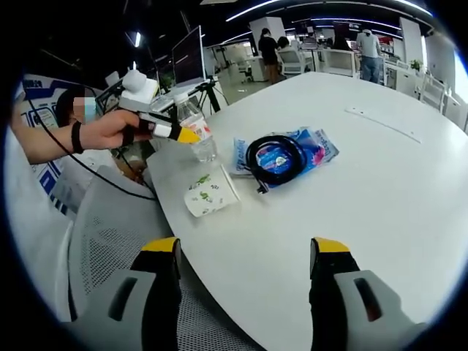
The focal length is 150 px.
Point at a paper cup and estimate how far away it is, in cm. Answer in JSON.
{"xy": [213, 191], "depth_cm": 22.8}
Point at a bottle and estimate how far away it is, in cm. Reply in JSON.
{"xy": [191, 117], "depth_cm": 28.9}
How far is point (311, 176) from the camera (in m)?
0.257
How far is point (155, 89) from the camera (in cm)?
21.8
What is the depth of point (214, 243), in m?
0.216
